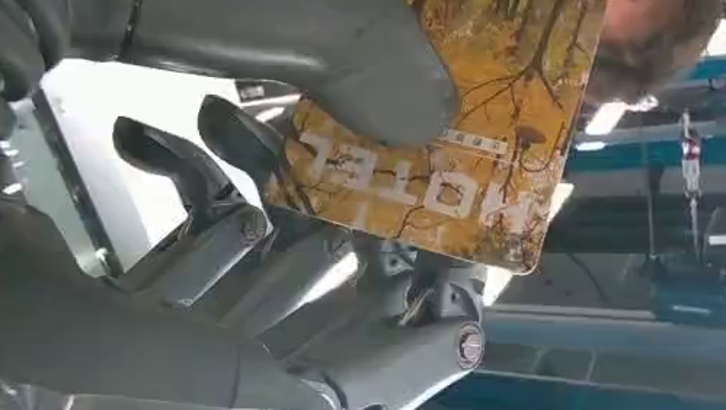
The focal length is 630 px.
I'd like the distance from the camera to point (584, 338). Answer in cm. 244.2
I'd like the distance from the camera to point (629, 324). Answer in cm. 232.3
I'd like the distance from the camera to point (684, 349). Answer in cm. 223.4
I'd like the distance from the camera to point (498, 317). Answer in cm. 261.1
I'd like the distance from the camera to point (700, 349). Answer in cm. 219.9
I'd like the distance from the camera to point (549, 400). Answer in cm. 233.4
